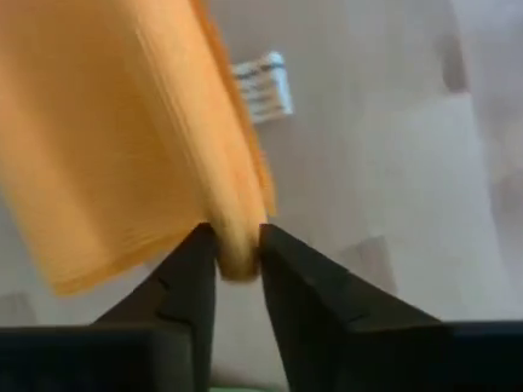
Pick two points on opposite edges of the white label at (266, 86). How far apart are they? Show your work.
Physical span ≈ 2.3 cm
Edge pixels: (256, 59), (277, 117)
Span in the image = √((277 - 256)² + (117 - 59)²) = 62 px
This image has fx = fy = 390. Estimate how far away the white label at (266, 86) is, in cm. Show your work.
Depth = focal length × physical span / span in the image = 390 × 2.3 / 62 = 14.5 cm
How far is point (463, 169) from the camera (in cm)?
15.7
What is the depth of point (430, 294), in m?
0.16
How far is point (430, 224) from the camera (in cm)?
15.9
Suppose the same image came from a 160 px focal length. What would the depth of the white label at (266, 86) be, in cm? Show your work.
Depth = focal length × physical span / span in the image = 160 × 2.3 / 62 = 5.9 cm
